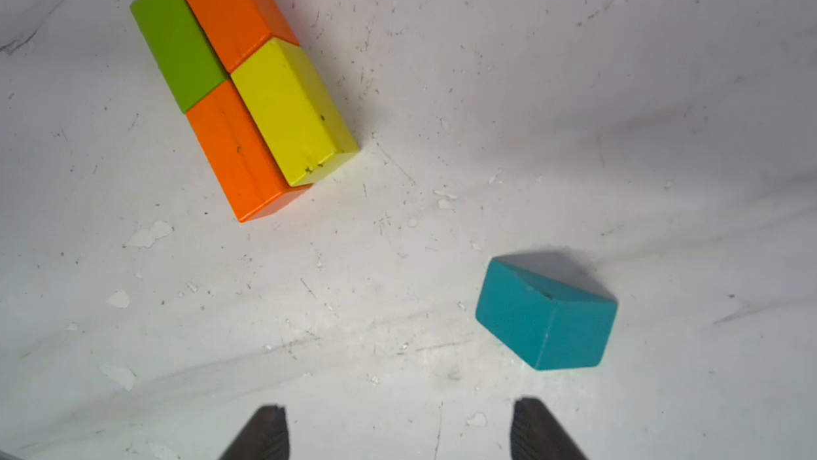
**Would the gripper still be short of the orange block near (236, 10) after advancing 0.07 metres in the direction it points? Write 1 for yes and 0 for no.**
1

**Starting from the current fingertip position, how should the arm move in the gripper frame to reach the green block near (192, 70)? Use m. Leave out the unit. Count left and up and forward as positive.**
+0.103, +0.033, +0.153

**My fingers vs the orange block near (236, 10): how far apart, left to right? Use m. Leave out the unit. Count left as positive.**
+0.078

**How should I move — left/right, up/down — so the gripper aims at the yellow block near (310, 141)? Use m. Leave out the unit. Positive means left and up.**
+0.041, +0.010

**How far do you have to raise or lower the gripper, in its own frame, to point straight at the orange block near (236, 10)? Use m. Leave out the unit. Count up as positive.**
+0.059

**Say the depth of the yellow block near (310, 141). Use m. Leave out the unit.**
0.202

